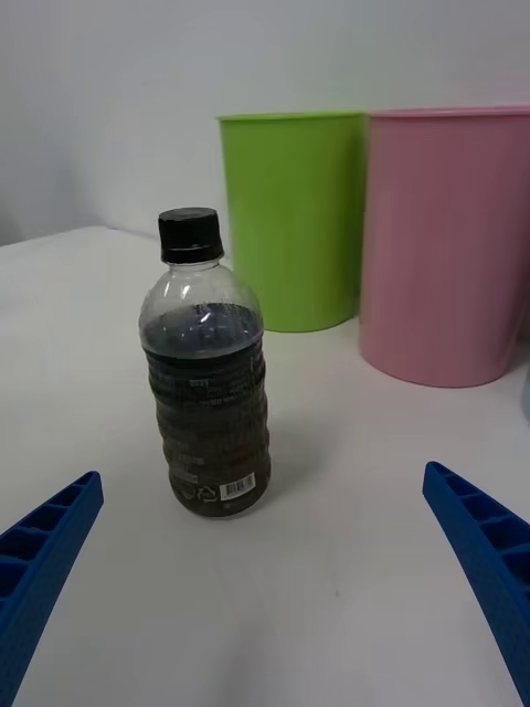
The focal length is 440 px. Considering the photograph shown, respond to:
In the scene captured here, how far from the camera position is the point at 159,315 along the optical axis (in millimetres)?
221

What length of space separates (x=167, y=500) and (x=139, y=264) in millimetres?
544

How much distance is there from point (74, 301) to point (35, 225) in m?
0.778

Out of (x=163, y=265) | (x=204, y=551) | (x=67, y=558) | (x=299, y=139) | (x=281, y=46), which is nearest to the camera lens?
(x=67, y=558)

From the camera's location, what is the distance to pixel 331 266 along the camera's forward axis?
0.474 metres

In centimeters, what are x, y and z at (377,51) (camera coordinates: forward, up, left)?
(45.7, 32.5, -12.4)

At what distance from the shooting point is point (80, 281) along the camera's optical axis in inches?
27.13

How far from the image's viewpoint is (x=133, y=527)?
10.85 inches

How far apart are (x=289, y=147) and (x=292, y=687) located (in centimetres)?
40.1

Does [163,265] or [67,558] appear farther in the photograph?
[163,265]

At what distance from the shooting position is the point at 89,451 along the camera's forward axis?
0.340 meters

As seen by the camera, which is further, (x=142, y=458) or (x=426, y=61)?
(x=426, y=61)

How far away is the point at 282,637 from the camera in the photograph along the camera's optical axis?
0.700ft

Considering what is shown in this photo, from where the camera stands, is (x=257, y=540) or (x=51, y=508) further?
(x=257, y=540)

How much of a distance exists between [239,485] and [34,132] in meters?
1.104

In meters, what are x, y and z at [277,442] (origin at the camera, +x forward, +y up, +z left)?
(0.340, -0.067, -0.013)

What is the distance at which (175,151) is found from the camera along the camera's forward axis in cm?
72.8

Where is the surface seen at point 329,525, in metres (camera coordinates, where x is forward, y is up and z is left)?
(0.271, -0.106, -0.043)

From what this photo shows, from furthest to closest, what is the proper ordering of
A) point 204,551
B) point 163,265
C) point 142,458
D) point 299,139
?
point 163,265 → point 299,139 → point 142,458 → point 204,551

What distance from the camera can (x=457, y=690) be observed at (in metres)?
0.191

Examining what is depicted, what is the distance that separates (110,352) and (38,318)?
0.161 meters

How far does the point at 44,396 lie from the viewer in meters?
0.410

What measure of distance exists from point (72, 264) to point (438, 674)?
0.772 metres
